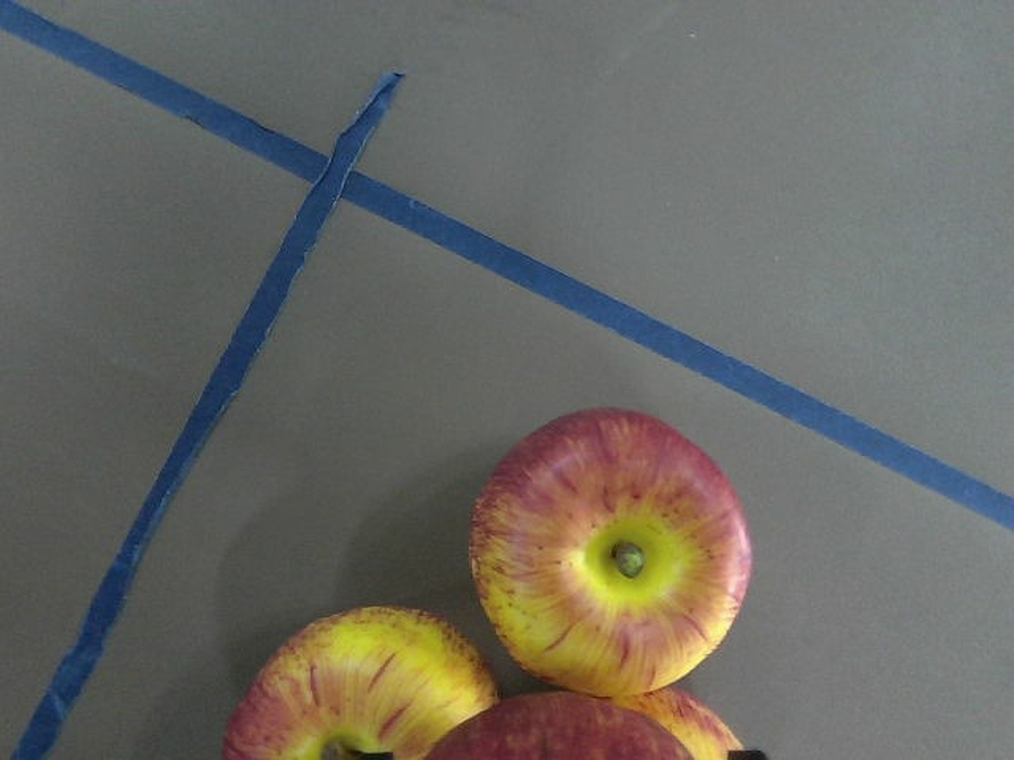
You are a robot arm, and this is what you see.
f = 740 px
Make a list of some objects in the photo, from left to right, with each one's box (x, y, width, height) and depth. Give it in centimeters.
1. blue tape: [0, 0, 328, 182], 22.8 cm
2. blue tape: [13, 74, 388, 686], 22.6 cm
3. blue tape: [345, 173, 669, 356], 23.5 cm

